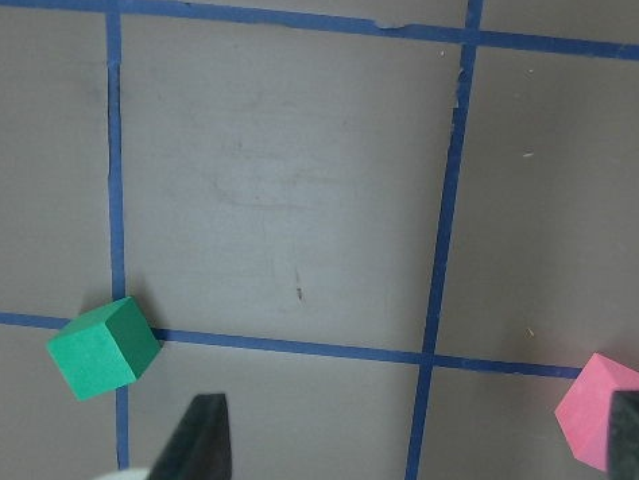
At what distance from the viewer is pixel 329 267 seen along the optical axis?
469 mm

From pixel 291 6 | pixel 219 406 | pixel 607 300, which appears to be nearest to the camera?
pixel 219 406

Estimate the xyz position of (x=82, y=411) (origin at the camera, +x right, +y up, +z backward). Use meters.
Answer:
(-0.191, -0.140, -0.526)

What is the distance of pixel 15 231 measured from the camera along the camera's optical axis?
48.7 centimetres

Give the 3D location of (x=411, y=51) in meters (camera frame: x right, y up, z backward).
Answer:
(0.062, 0.125, -0.420)

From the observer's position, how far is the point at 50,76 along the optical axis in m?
0.451

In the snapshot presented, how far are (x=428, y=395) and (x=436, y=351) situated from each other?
0.128 ft

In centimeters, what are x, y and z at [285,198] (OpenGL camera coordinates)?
(-2.4, 2.9, -45.8)

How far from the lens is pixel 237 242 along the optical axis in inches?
18.52

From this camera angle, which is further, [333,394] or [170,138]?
[333,394]

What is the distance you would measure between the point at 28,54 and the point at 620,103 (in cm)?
40.3

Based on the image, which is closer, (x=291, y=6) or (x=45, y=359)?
(x=291, y=6)

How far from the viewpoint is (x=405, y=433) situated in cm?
50.0

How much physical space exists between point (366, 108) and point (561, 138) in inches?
5.36

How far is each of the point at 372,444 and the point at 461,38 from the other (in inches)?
12.49

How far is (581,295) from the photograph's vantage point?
1.486 feet

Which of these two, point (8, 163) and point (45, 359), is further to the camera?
point (45, 359)

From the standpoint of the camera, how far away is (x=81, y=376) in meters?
0.455

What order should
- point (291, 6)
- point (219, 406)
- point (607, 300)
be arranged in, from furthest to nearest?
point (607, 300) > point (291, 6) > point (219, 406)

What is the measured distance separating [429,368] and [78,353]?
254mm

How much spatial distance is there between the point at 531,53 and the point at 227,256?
0.258 meters

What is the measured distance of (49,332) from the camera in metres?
0.508

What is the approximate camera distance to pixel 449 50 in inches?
16.41
